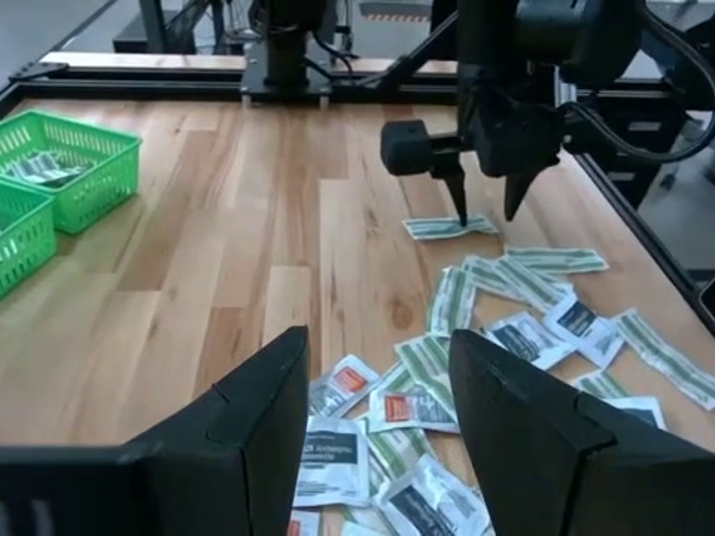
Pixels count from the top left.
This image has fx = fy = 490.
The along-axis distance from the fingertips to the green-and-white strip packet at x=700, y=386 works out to 206 mm.
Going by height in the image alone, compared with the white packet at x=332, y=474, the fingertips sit higher.
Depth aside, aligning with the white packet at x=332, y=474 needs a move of 17 mm left and 158 mm down.
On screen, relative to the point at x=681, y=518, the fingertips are higher.
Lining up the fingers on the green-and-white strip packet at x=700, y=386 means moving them 251 mm right and 142 mm down.
